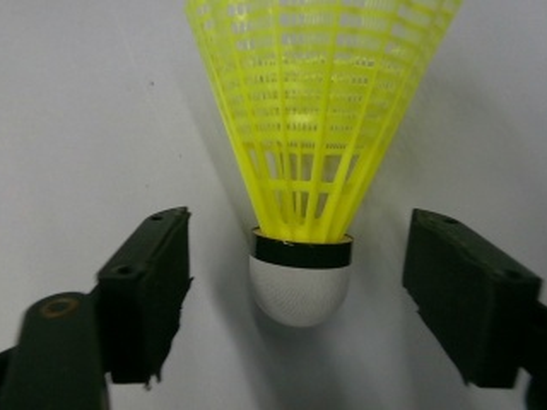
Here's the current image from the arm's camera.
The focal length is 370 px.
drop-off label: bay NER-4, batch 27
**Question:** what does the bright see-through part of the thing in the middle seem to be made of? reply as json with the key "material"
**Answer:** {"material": "plastic"}

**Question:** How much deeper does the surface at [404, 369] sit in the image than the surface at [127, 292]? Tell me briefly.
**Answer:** The gap is 3.9 centimetres.

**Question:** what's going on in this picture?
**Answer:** a yellow shuttlecock with a white tip and a black band lies on a pale surface between two dark gripper fingers.

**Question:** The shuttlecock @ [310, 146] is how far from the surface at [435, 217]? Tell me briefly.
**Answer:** ~3.3 centimetres

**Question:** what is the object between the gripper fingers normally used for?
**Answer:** playing badminton

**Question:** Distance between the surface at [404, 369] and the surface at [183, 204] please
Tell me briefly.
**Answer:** 7.9 centimetres

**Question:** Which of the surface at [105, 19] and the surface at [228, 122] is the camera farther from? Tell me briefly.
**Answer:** Probably the surface at [105, 19].

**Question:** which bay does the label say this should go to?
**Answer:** it should go to bay NER-4.

